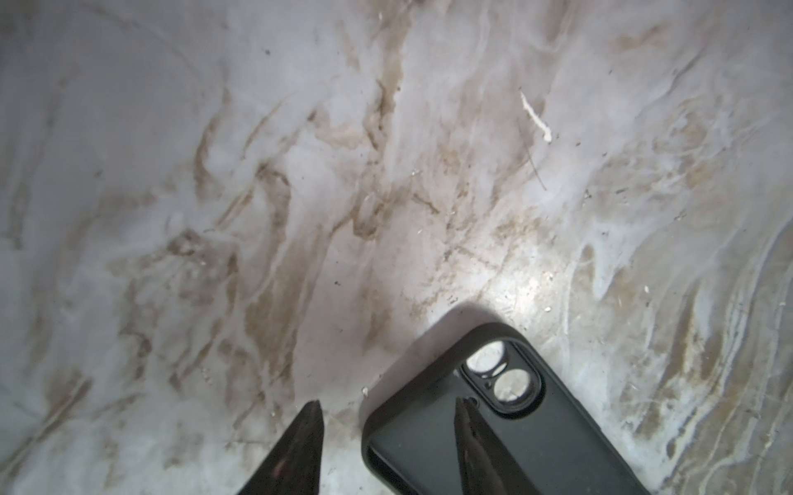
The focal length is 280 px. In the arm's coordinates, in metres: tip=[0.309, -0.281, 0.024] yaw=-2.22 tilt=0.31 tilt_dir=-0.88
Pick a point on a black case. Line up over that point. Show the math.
Black case: at (411, 432)
Spot straight below the gripper: (385, 392)
Offset right in the image: about 0.010 m
Offset up in the image: about -0.017 m
Image right, in the arm's axes = (cos(yaw), sin(yaw)) = (cos(-2.22), sin(-2.22)) = (-0.605, -0.797)
Image up, in the arm's axes = (-sin(yaw), cos(yaw)) = (0.797, -0.605)
Move = offset right * image right + offset up * image up = 0.010 * (-0.605, -0.797) + (-0.017) * (0.797, -0.605) = (-0.020, 0.002) m
New position = tip + move = (0.309, -0.281) + (-0.020, 0.002) = (0.289, -0.279) m
Length of the move = sqrt((-0.020)^2 + 0.002^2) = 0.02010 m
Lined up to begin with (within 0.02 m)? 0.02010 >= 0.02, so no
